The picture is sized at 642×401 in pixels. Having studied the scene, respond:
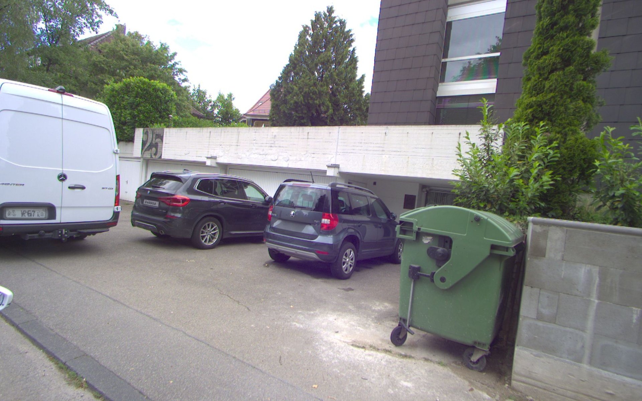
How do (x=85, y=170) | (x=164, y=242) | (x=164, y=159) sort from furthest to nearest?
(x=164, y=159) > (x=164, y=242) > (x=85, y=170)

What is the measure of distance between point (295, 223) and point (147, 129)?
12300 millimetres

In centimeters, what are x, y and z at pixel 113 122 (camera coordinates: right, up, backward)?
(-379, 152, -597)

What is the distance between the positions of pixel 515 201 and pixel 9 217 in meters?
7.10

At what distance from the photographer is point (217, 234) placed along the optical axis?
7.48 metres

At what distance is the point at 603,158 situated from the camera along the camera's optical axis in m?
3.91

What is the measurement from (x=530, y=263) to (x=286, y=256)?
4775 mm

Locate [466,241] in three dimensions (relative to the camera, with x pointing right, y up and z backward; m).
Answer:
(1.28, -0.27, -2.93)

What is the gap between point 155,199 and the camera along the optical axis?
696 cm

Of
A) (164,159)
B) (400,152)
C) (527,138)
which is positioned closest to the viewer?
(527,138)

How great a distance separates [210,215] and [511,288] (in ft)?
19.3

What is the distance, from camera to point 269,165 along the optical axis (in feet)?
37.1

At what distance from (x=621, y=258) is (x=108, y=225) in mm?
7006

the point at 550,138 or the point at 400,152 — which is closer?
the point at 550,138

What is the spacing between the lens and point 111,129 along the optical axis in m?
5.96

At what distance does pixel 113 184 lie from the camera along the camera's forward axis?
5.99m

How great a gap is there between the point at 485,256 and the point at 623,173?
2.22 metres

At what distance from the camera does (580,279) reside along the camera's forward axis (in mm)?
2588

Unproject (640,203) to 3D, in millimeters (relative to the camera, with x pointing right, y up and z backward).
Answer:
(3509, 67, -3642)

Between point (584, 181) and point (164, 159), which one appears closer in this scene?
point (584, 181)

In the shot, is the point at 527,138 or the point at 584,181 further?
the point at 527,138

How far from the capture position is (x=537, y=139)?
13.8 ft

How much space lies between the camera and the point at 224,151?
12.5m
